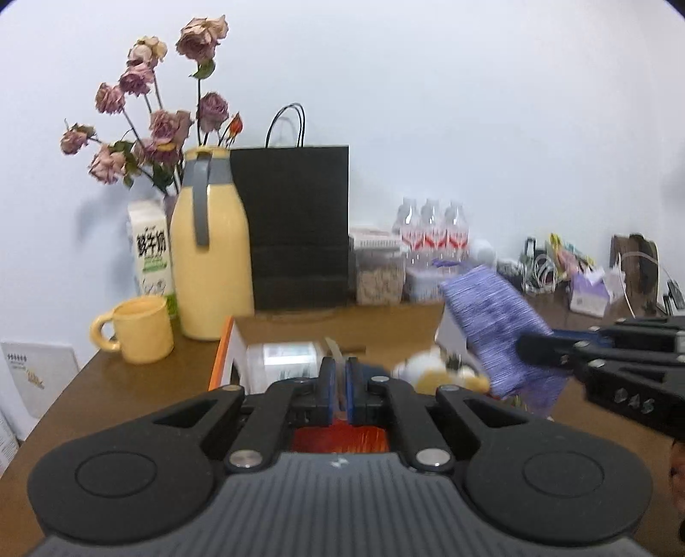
### Where along the depth axis is the point at [162, 157], counting from the camera?
459 millimeters

### Where along the depth axis is the point at [130, 266], counting from the camera?
676 millimeters

### Where along the depth axis is the point at [184, 294], counting from the camera?
475 millimeters

### Where along the depth axis is the point at [428, 336], counting from the camera?
493 millimeters

### Where along the depth axis is the point at [247, 137], counting from the camera?
645 millimeters

### Where along the depth axis is the point at [379, 30], counting from the camera?
608 millimeters

### What's the distance between the point at [496, 218] and the point at [379, 30]?
594 millimeters

### how far away is the point at [496, 218] from the camera in this shot
800 millimeters

